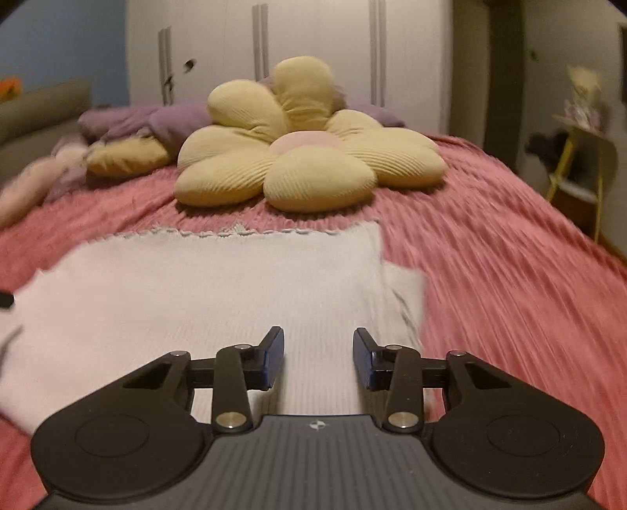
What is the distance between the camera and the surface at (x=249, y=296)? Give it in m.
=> About 0.229 m.
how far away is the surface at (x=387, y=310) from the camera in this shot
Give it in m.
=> About 0.187 m.
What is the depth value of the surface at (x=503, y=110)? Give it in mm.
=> About 2472 mm.
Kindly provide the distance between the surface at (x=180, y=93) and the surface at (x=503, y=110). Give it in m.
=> About 3.267 m.
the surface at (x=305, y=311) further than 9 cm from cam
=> Yes.
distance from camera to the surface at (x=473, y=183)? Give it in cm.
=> About 44.1 cm.
